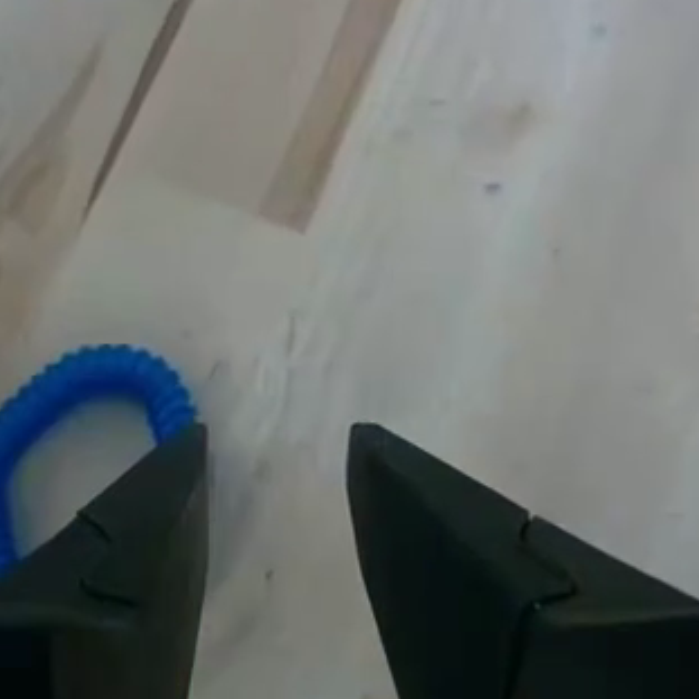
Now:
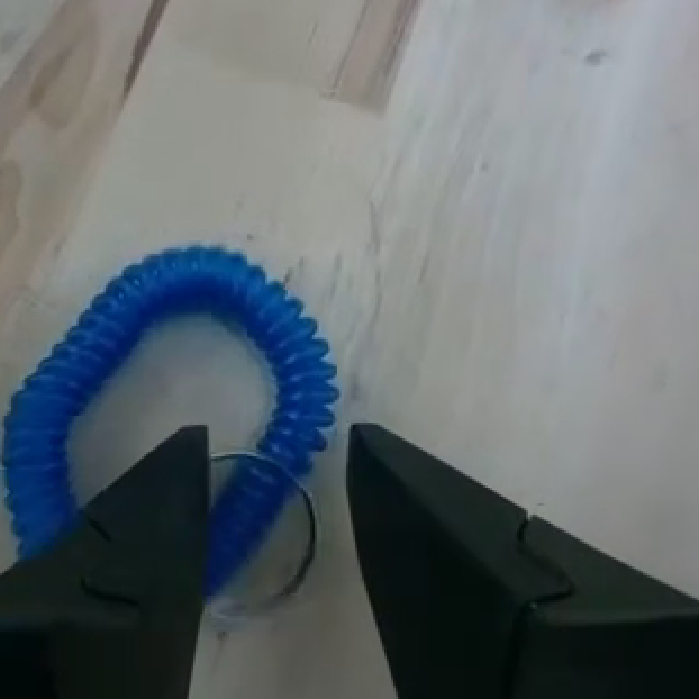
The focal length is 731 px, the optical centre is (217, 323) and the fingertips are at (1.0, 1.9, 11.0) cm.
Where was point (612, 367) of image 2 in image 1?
[478, 459]
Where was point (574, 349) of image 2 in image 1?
[448, 442]
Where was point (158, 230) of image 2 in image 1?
[110, 324]
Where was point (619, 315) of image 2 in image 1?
[486, 417]
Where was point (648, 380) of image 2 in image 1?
[507, 472]
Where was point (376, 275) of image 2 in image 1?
[288, 372]
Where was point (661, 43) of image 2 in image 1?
[552, 176]
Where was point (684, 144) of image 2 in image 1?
[562, 267]
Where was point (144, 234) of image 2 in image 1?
[97, 327]
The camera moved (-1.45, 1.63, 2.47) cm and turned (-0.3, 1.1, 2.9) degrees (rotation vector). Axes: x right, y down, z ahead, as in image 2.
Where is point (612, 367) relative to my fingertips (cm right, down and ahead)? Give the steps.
In image 1: (478, 459)
Lens distortion: small
With the camera's turn undone = (478, 459) rotated by (0.3, -1.1, -2.9) degrees = (468, 441)
Shift in x = 468 - 612 = -144 px
Pixels from centre = 468 - 217 = 251 px
Depth = (focal length * move right - pixels from centre * move ahead) / shift = (731 * (-1.45) - 251 * 2.47) / (-144) = (-1059.95 - 619.97) / (-144) = -1679.92 / (-144) = 11.7 cm
Right of the camera = (x - centre x) * depth / focal length = (612 - 217) * 11.7 / 731 = 6.3 cm
Down from the camera = (y - centre y) * depth / focal length = (367 - 323) * 11.7 / 731 = 0.7 cm
From the fingertips = (right, down, depth) - fingertips = (6.3, 0.7, 11.7) - (1.0, 1.9, 11.0) = (5.3, -1.2, 0.7) cm
Between the fingers? no
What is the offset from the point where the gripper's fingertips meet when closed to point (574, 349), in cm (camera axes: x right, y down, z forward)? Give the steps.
In image 1: (448, 442)
Lens distortion: small
With the camera's turn undone = (448, 442) rotated by (0.3, -1.1, -2.9) degrees = (438, 426)
Shift in x = 438 - 574 = -136 px
Pixels from centre = 438 - 217 = 221 px
Depth = (focal length * move right - pixels from centre * move ahead) / shift = (731 * (-1.45) - 221 * 2.47) / (-136) = (-1059.95 - 545.87) / (-136) = -1605.82 / (-136) = 11.8 cm
Right of the camera = (x - centre x) * depth / focal length = (574 - 217) * 11.8 / 731 = 5.8 cm
Down from the camera = (y - centre y) * depth / focal length = (349 - 323) * 11.8 / 731 = 0.4 cm
From the fingertips = (right, down, depth) - fingertips = (5.8, 0.4, 11.8) - (1.0, 1.9, 11.0) = (4.8, -1.5, 0.8) cm
Between the fingers? maybe
